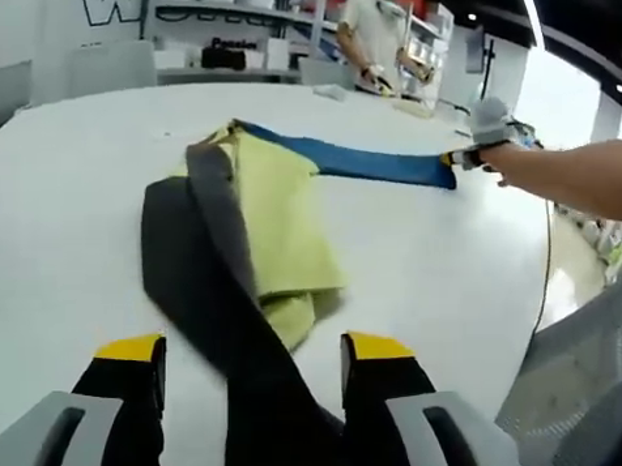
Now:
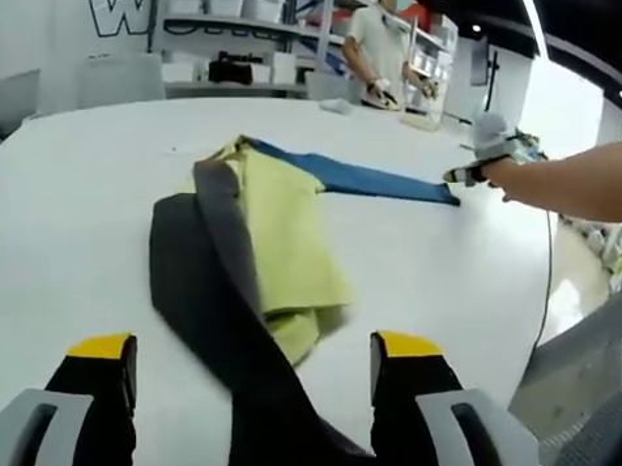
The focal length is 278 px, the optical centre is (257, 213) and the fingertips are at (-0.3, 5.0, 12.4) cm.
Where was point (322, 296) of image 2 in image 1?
[317, 280]
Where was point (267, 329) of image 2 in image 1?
[262, 313]
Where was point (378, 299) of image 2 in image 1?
[373, 283]
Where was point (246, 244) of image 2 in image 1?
[240, 228]
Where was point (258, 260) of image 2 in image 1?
[252, 244]
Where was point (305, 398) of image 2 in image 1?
[302, 384]
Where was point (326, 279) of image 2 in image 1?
[321, 263]
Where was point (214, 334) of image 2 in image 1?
[208, 319]
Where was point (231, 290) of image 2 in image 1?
[225, 274]
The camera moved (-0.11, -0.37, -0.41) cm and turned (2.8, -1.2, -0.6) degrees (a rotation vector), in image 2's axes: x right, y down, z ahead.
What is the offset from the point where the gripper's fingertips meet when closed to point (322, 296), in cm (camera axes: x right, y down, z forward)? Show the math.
Same point in image 1: (317, 280)
Lens distortion: small
With the camera's turn undone = (317, 280) rotated by (-2.8, 1.2, 0.6) degrees = (323, 296)
Shift in x = 323 - 322 = 1 px, too small to triangulate
Depth ~ 19.2 cm
Right of the camera ~ 4.7 cm
Down from the camera ~ 6.1 cm
From the fingertips = (right, down, depth) - fingertips = (4.7, 6.1, 19.2) - (-0.3, 5.0, 12.4) = (5.0, 1.1, 6.8) cm
Is that point where the fingertips would close? no
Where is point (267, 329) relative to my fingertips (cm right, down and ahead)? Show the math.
Same point in image 1: (262, 313)
Lens distortion: small
With the camera's turn undone = (262, 313) rotated by (-2.8, 1.2, 0.6) degrees = (267, 329)
Shift in x = 267 - 267 = 0 px, too small to triangulate
Depth ~ 16.5 cm
Right of the camera ~ 0.6 cm
Down from the camera ~ 7.3 cm
From the fingertips = (right, down, depth) - fingertips = (0.6, 7.3, 16.5) - (-0.3, 5.0, 12.4) = (0.9, 2.3, 4.1) cm
Is that point where the fingertips would close? no
